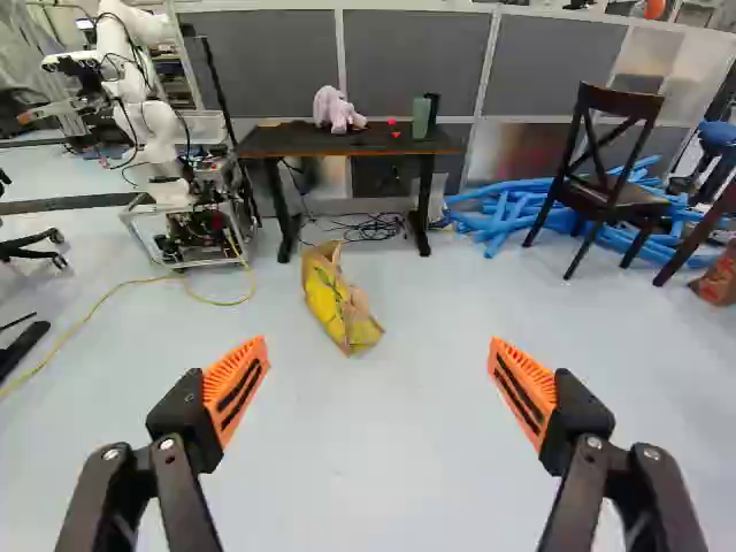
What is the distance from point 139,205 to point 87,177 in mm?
2512

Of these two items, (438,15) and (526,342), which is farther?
(438,15)

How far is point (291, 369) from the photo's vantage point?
1.129m

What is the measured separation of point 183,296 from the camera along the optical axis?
4.763ft

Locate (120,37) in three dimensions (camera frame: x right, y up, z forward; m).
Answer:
(-0.968, 0.935, 0.973)

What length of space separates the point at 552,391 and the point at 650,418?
4.344 ft

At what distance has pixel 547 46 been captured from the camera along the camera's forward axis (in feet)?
5.267

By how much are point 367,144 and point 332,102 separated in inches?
14.74

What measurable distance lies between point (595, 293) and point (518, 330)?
57.6cm

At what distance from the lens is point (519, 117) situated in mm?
1835

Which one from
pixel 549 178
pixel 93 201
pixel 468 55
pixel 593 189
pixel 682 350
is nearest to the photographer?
pixel 682 350

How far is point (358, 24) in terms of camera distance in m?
1.464

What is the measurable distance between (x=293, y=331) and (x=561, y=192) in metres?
1.608

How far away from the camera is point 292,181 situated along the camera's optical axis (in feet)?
6.333

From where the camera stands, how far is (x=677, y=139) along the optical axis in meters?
1.966

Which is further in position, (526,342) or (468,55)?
(468,55)

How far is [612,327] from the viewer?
4.276 feet

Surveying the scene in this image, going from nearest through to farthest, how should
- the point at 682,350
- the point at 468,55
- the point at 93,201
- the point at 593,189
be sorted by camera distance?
the point at 682,350, the point at 593,189, the point at 468,55, the point at 93,201

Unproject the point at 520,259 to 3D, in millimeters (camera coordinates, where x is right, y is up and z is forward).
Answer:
(890, 170, 1721)

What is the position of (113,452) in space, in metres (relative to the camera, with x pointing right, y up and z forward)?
(-0.100, -0.063, 0.101)

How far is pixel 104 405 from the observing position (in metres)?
1.004

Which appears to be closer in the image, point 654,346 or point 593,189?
point 654,346

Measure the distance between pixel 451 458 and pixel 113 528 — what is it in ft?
3.257
